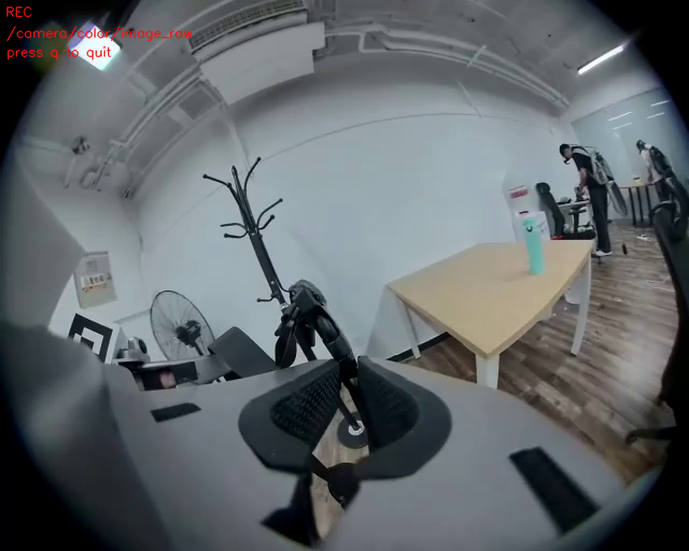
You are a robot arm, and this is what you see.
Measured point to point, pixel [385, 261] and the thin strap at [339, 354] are 1.28 metres apart.
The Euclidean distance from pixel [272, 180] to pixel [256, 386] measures 1.62 metres.
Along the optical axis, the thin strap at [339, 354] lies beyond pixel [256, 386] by 0.04 metres.
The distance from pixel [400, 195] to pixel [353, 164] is 0.49 metres.
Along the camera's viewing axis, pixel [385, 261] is 1.33 metres out.
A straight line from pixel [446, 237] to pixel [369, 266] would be 0.75 metres long.
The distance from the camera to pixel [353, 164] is 1.24 metres.
